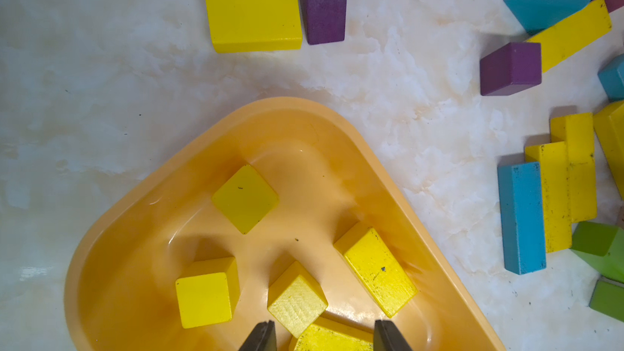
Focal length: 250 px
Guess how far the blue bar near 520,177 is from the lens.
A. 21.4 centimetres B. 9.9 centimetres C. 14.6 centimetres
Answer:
A. 21.4 centimetres
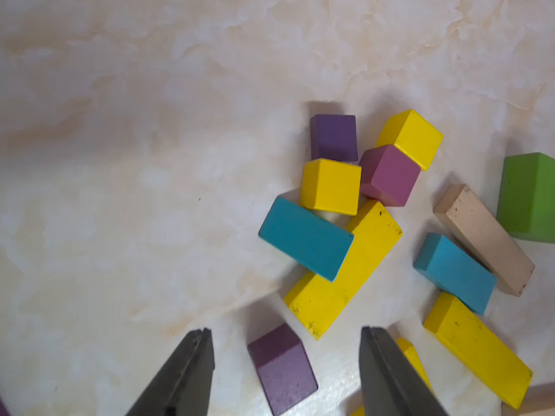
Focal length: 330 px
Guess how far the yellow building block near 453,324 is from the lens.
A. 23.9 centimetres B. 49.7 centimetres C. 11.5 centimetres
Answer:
A. 23.9 centimetres
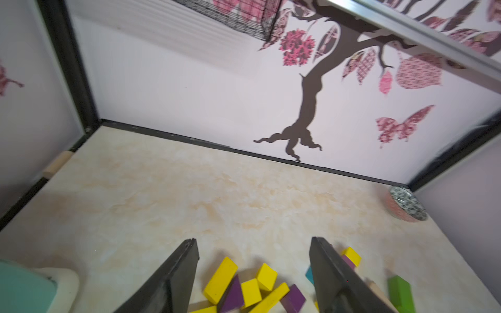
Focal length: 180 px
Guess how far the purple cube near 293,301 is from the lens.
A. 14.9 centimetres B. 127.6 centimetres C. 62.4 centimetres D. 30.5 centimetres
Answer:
D. 30.5 centimetres
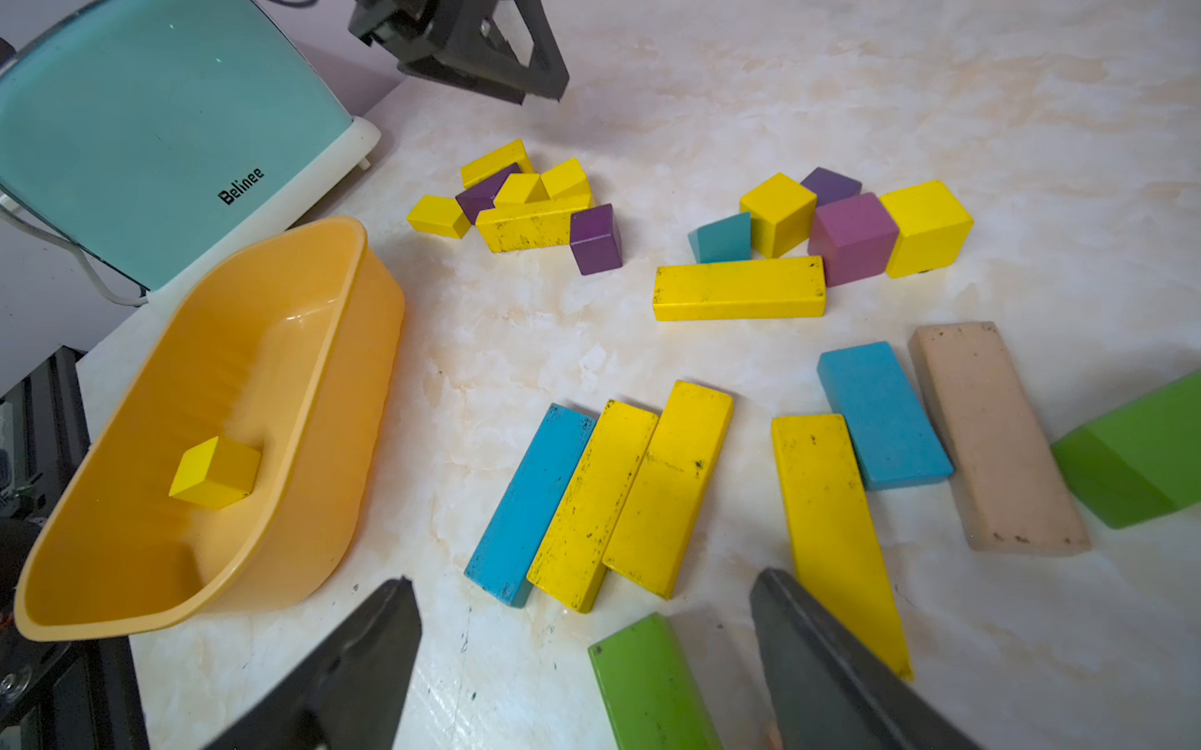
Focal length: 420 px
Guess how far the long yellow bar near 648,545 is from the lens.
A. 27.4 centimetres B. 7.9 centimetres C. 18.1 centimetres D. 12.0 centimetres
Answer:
C. 18.1 centimetres
